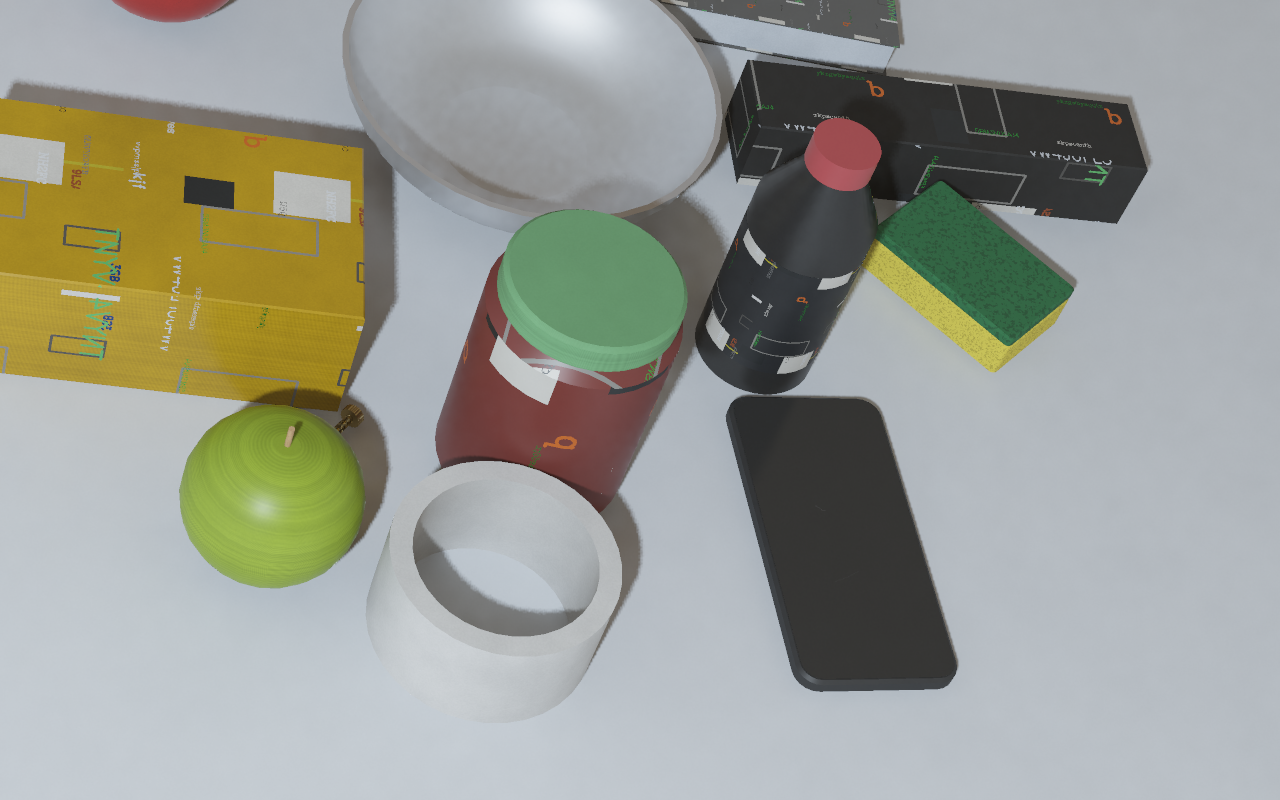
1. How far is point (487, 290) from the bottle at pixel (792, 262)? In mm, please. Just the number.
150
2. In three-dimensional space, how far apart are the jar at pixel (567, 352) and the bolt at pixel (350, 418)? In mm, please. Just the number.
133
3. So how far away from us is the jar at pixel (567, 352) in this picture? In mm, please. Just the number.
1094
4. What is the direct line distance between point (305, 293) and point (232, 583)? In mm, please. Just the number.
122
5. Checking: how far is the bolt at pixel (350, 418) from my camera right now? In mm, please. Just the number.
1183
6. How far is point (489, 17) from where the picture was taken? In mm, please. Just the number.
1345
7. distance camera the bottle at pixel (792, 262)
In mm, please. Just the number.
1199
